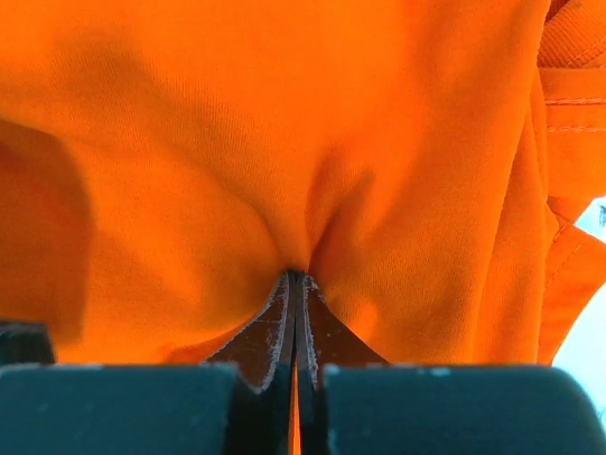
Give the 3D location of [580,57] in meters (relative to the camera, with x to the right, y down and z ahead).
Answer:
(0.082, -0.050, 0.128)

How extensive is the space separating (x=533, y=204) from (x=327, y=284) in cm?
6.3

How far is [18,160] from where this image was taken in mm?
125

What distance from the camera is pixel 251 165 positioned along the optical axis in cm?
12.1

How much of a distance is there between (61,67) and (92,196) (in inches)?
1.40

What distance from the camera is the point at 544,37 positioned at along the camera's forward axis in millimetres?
131

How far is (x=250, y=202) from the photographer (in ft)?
0.42

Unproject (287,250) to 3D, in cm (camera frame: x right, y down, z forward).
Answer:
(-0.5, 0.7, 13.5)

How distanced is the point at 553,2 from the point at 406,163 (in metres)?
0.07

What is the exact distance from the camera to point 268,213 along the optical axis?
0.13 metres

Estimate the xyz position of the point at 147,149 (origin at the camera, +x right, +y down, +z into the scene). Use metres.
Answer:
(-0.043, -0.022, 0.121)

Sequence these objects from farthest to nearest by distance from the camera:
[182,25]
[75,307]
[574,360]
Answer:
[574,360], [75,307], [182,25]

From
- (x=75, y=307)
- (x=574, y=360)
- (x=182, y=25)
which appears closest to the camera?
(x=182, y=25)

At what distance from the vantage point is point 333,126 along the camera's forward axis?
123mm

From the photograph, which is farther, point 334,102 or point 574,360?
point 574,360

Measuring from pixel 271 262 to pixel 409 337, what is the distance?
0.05 meters

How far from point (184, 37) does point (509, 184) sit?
97 millimetres

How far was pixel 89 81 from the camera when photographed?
112 mm

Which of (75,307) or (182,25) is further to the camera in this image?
(75,307)

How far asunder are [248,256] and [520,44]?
9.6 cm

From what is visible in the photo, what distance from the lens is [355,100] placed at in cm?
12.2

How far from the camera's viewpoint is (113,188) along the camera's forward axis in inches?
4.94
